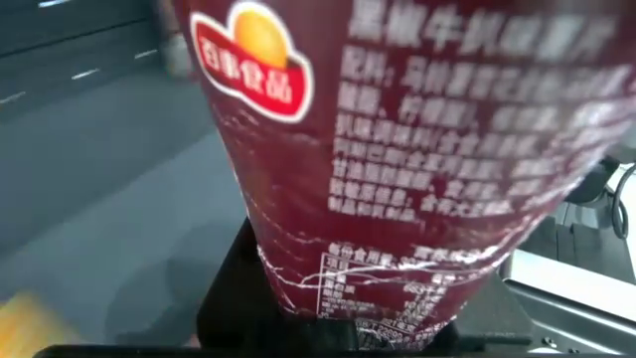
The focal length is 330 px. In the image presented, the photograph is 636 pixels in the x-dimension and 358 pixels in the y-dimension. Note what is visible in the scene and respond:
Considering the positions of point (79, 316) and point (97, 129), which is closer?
point (79, 316)

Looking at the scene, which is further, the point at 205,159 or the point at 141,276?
the point at 205,159

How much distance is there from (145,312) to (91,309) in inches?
1.16

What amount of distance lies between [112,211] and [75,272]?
52 mm

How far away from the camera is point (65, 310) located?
185 millimetres

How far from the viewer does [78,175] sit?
0.26m

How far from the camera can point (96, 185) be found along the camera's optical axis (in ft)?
0.84

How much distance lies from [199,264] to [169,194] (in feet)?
0.23

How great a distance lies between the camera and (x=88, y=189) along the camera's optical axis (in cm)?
25.1

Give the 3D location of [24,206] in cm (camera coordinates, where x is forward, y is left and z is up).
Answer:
(23.9, 21.8, -1.7)

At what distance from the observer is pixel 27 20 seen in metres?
0.29

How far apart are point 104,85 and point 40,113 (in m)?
0.07

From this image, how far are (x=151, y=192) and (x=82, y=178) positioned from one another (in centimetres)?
5.9

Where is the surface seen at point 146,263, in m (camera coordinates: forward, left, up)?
(0.215, 0.114, -0.053)

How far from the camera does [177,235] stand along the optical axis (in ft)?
0.77

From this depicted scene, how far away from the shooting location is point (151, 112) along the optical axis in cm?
33.5

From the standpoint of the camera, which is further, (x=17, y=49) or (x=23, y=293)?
(x=17, y=49)

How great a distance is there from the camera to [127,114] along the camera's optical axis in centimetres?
32.6

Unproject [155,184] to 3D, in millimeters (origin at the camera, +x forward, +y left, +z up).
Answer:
(264, 132, -1)

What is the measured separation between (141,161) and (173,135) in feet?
0.15

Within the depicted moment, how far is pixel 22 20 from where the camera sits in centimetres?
28.6
